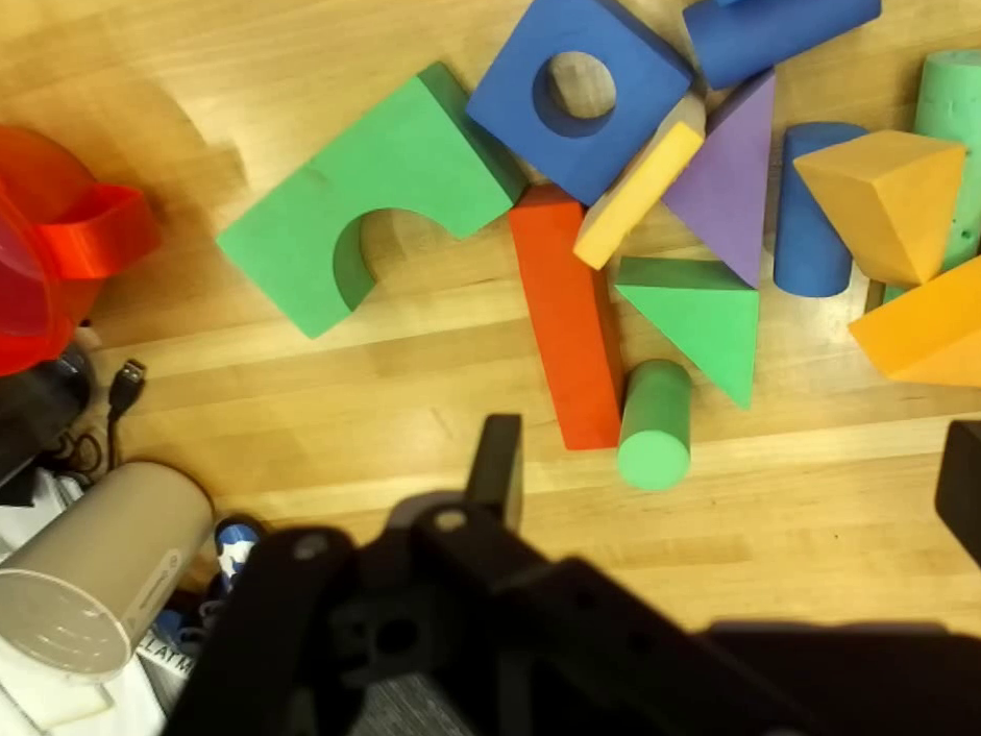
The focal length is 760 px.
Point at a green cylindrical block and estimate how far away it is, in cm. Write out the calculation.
Location: (657, 415)
Edge pixels: (622, 423), (689, 425)
Size in the image = sqrt((689 - 622)^2 + (425 - 423)^2) = 67 px
True size: about 3.5 cm
Distance from the camera = focal length * true size / size in the image = 760 * 3.5 / 67 = 39.7 cm
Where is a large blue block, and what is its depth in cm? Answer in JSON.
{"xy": [814, 261], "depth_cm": 35.4}
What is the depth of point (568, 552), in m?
0.548
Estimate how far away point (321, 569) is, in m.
0.100
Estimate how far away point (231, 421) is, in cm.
52.7
